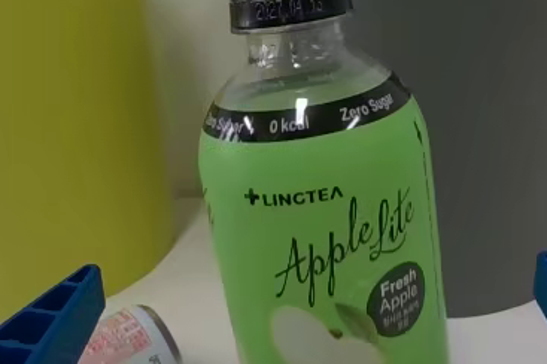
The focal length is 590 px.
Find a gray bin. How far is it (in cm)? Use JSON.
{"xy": [489, 0], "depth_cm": 25.4}
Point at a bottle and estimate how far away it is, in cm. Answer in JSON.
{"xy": [318, 188], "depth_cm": 13.2}
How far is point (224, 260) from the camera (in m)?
0.149
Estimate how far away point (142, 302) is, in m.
0.375
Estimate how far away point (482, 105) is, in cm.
27.2
